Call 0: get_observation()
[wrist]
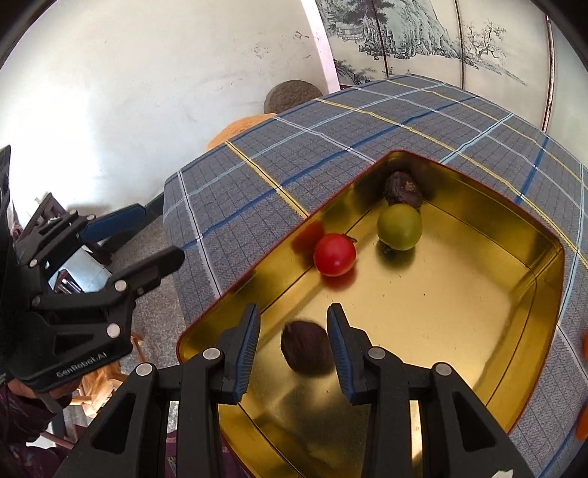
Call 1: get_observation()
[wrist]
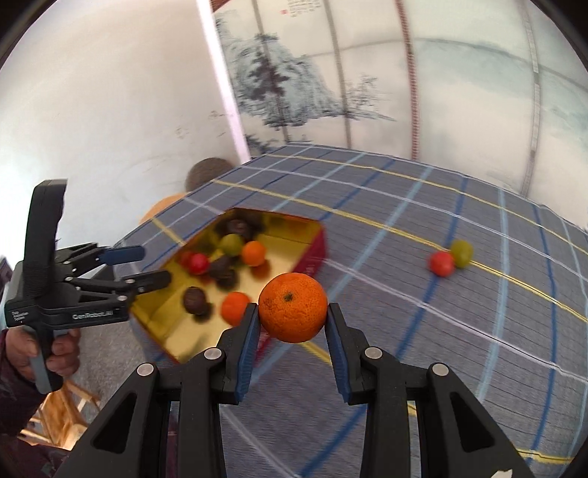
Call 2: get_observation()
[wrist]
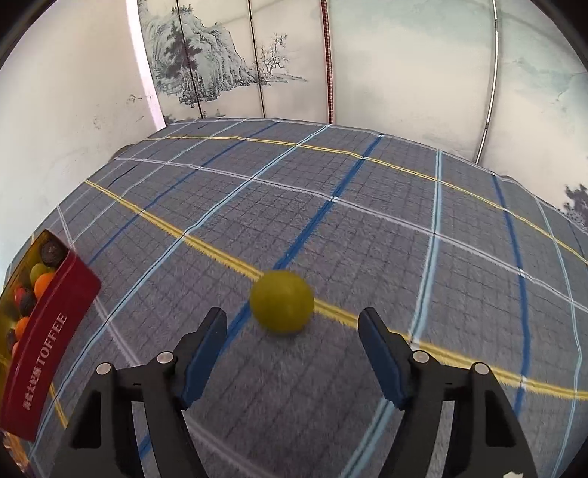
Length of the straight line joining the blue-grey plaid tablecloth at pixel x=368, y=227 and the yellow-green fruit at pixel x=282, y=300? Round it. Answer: 11 centimeters.
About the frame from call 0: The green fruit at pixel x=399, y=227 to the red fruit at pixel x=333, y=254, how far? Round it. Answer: 5 centimeters.
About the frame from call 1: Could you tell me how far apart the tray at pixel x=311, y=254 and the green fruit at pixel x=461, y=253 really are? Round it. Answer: 20 centimeters.
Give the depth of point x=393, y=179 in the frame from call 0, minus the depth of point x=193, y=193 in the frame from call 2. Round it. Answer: -8 centimeters.
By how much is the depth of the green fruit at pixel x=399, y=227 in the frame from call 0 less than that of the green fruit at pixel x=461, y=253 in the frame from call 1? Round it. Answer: 8 centimeters.
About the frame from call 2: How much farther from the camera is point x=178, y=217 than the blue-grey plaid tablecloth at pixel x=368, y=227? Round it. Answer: 4 centimeters.
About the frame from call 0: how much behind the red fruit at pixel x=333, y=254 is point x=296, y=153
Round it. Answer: 15 centimeters.
